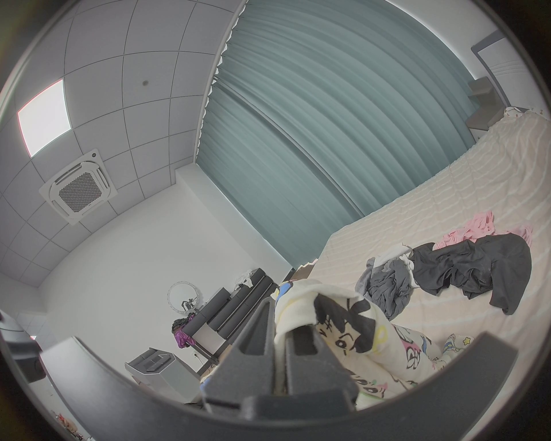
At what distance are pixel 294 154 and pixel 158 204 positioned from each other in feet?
8.560

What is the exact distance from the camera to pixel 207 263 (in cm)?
235.1

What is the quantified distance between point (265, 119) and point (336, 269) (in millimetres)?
1633

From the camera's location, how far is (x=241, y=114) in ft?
5.163

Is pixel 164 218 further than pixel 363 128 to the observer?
Yes

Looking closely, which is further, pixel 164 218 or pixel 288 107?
pixel 164 218

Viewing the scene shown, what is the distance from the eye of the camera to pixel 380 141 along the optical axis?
0.990 metres

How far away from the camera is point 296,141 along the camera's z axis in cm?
142.2

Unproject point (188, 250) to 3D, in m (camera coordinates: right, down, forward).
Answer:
(-1.493, 0.503, 2.303)

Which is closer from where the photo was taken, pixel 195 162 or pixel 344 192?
pixel 344 192

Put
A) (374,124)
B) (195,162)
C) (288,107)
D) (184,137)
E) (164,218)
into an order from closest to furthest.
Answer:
(374,124)
(288,107)
(184,137)
(164,218)
(195,162)

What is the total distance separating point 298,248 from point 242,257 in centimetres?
98.4

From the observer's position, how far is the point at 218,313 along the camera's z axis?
1.828 metres

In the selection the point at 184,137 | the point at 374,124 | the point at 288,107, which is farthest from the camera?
the point at 184,137

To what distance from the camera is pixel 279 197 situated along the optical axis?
1.976m

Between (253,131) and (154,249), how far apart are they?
2396 mm

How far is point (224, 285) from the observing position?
232.1 centimetres

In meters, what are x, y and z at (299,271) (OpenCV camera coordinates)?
(0.439, 0.909, 2.579)

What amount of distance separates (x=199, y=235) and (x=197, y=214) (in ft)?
1.439

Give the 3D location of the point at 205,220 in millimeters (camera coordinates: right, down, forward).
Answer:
(-1300, -15, 2625)

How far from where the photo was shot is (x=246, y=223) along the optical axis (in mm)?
2659

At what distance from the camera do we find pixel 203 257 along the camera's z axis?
2.367 metres

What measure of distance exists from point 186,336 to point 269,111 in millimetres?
2884
